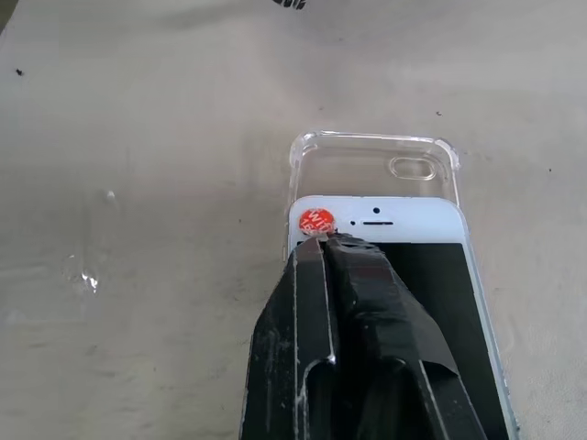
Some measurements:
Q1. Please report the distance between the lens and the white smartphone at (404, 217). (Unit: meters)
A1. approximately 0.111 m

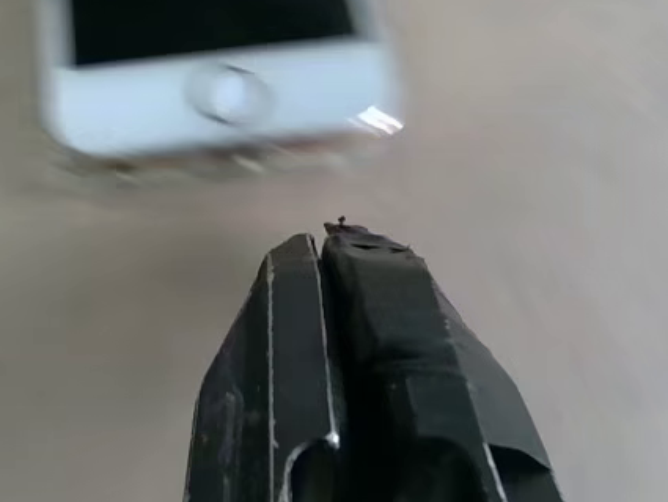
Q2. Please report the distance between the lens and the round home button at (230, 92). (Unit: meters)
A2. approximately 0.102 m

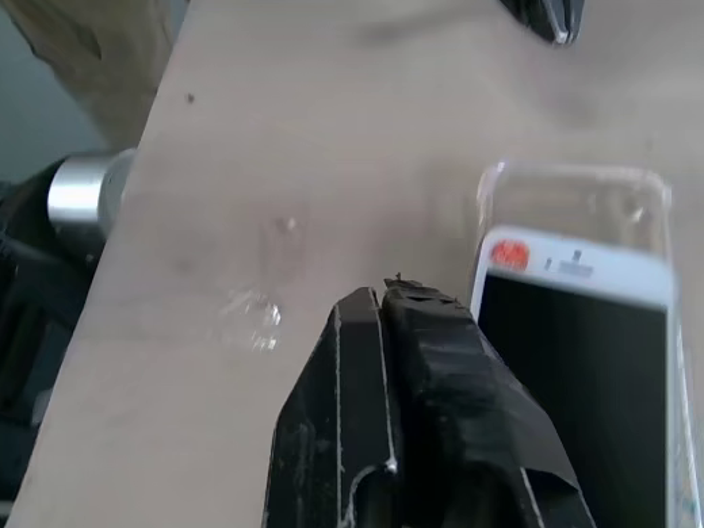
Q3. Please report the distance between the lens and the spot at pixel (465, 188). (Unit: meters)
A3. approximately 0.191 m

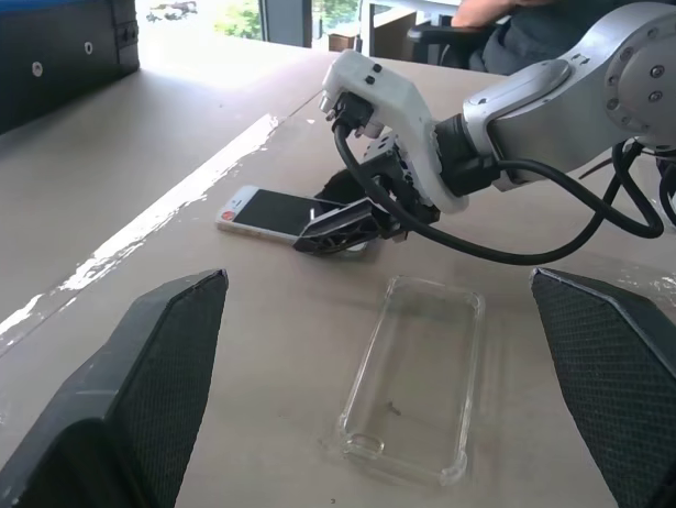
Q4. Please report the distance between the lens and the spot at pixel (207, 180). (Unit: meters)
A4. approximately 0.375 m

